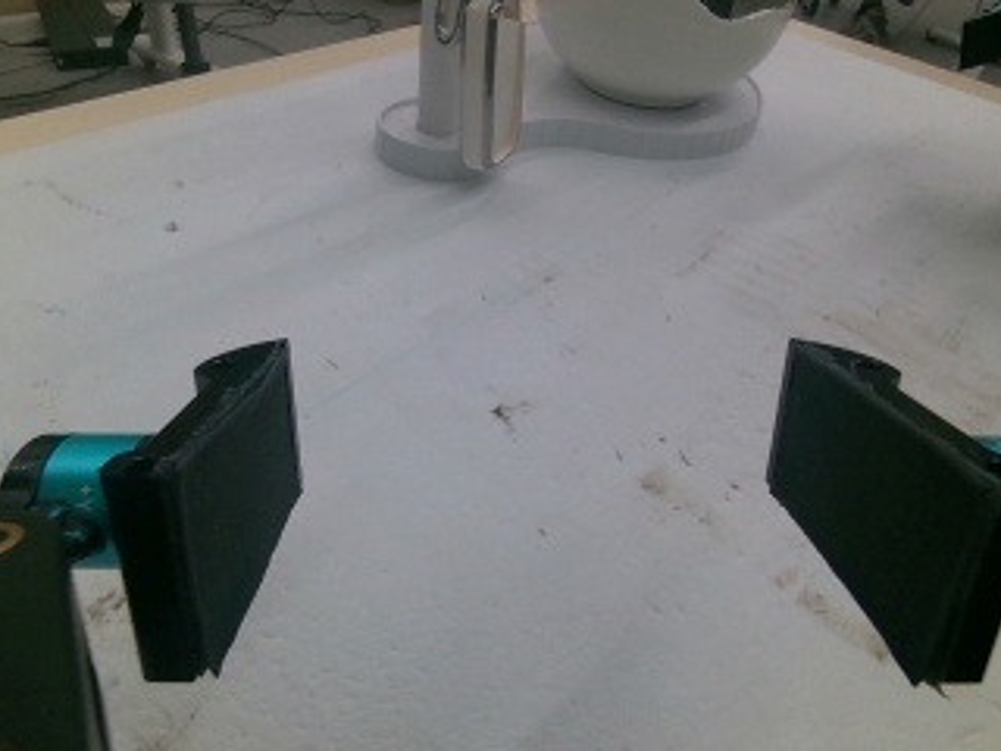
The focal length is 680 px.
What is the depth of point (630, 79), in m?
0.343
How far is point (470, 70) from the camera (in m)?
0.285
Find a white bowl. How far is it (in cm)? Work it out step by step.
Pixel: (658, 54)
Opposite edges: (555, 53), (767, 53)
Apparent span = 767 - 555 = 212 px
Real span: about 10.7 cm
Depth = focal length * real span / apparent span = 680 * 10.7 / 212 = 34.3 cm
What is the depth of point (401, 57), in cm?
41.5
